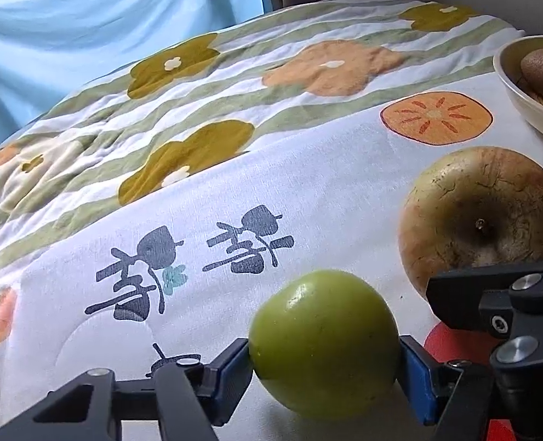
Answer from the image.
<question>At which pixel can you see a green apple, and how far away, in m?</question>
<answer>column 326, row 345, 0.12 metres</answer>
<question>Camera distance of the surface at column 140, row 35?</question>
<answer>1.35 metres</answer>
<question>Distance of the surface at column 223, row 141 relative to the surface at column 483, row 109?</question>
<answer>0.46 metres</answer>
